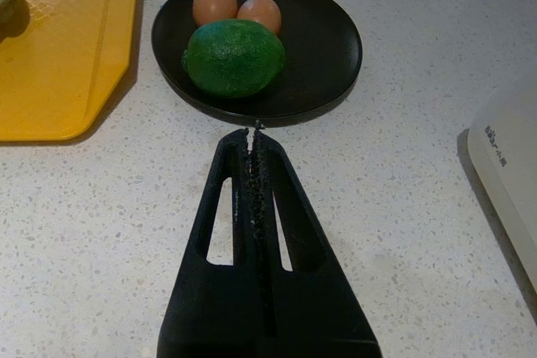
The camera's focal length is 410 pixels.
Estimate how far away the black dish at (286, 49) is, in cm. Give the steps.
Real size ~ 19.7 cm
Endpoints: (152, 43), (361, 53)
Size in pixels = sqrt((361 - 152)**2 + (53 - 43)**2) = 209 px
Depth = focal length * real size / size in pixels = 410 * 19.7 / 209 = 38.6 cm
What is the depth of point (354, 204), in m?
0.32
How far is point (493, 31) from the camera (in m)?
0.43
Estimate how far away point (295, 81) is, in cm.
37.4
